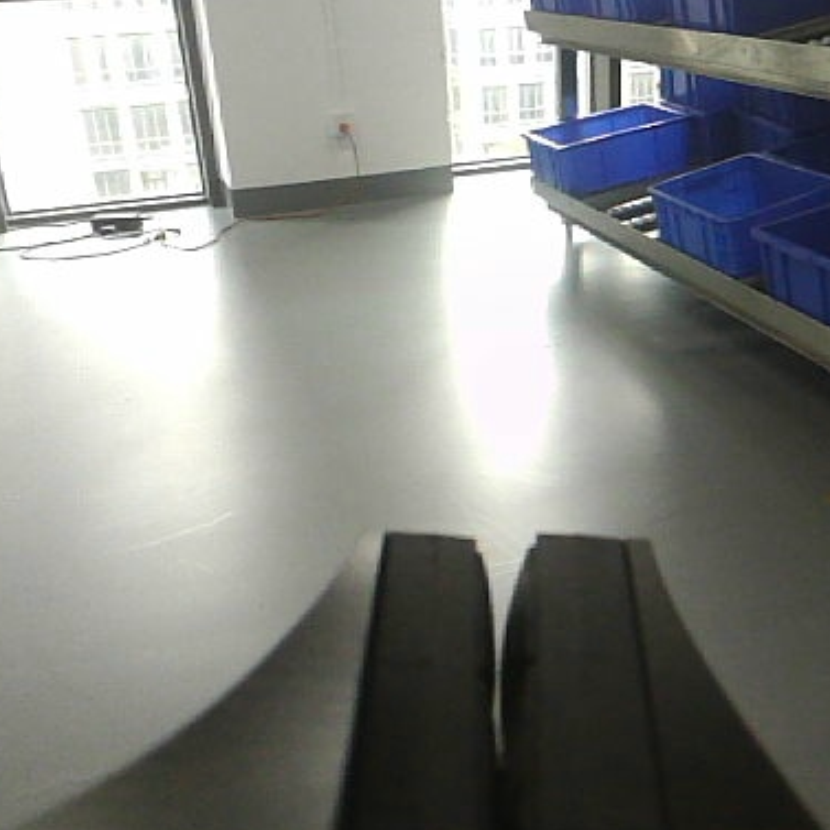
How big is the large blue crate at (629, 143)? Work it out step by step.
Actual span ~ 46.2 cm
Opposite edges: (534, 167), (695, 128)
Apparent span = sqrt((695 - 534)**2 + (167 - 128)**2) = 166 px
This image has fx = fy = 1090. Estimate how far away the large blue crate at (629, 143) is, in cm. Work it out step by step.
Distance from the camera = focal length * actual span / apparent span = 1090 * 46.2 / 166 = 303.4 cm
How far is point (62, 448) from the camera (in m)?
2.252
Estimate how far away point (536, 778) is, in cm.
8.0
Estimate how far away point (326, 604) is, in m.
0.103
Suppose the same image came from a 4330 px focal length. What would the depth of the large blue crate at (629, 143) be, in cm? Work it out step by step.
Distance from the camera = focal length * actual span / apparent span = 4330 * 46.2 / 166 = 1205.1 cm
